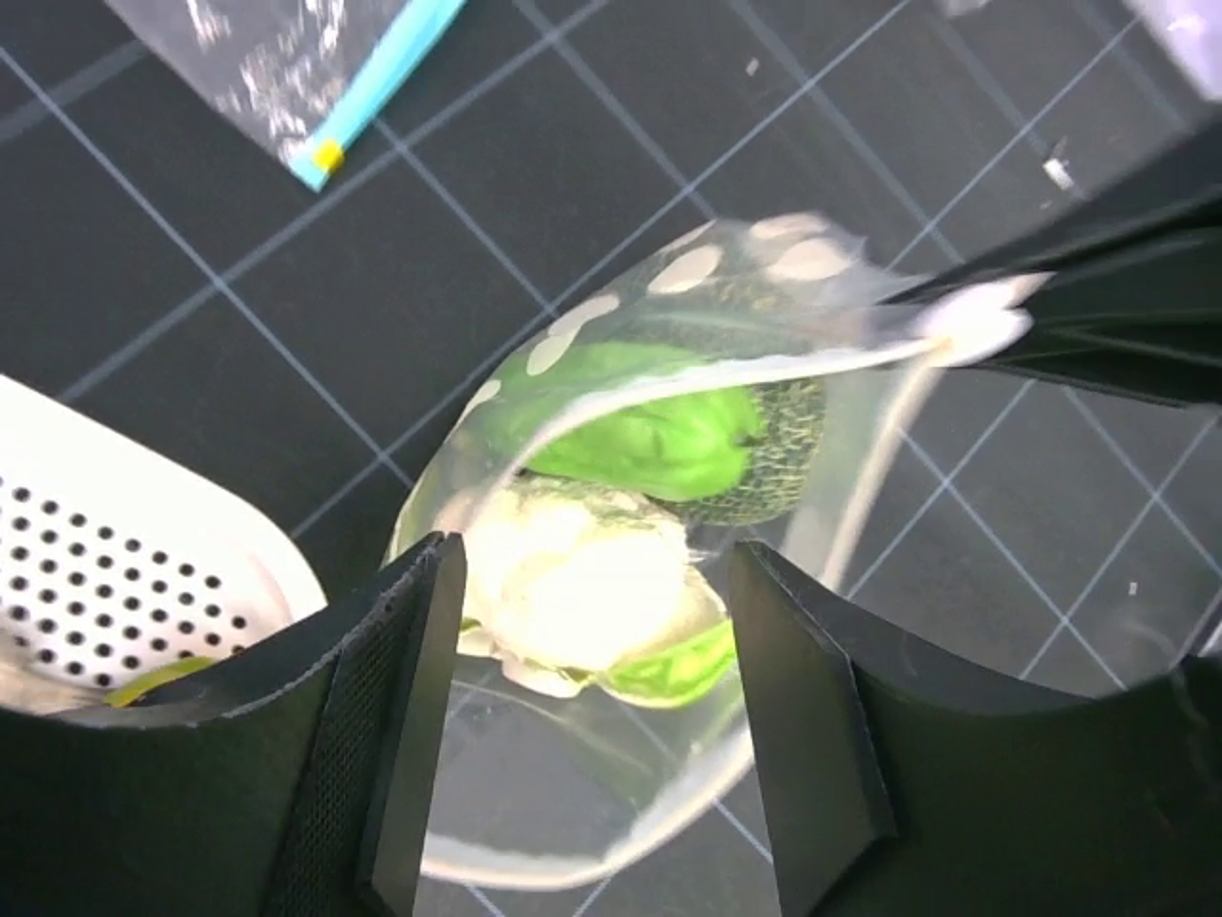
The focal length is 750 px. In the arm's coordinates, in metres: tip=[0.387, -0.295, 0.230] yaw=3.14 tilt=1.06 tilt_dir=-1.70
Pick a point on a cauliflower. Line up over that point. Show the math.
Cauliflower: pixel (575, 575)
Going straight down, the gripper lands at: (531, 568)
Gap right in the image ≈ 0.014 m
Gap up in the image ≈ -0.002 m
Image right, in the arm's axes = (cos(yaw), sin(yaw)) = (cos(3.14), sin(3.14)) = (-1.000, 0.002)
Image up, in the arm's axes = (-sin(yaw), cos(yaw)) = (-0.002, -1.000)
Move = gap right × image right + gap up × image up = 0.014 × (-1.000, 0.002) + (-0.002) × (-0.002, -1.000) = (-0.014, 0.002) m
Goal = tip + move = (0.387, -0.295) + (-0.014, 0.002) = (0.373, -0.293) m
Distance to move = √((-0.014)² + 0.002²) = 0.014 m
Lined up before moving (within 0.02 m)? 0.014 < 0.02, so yes
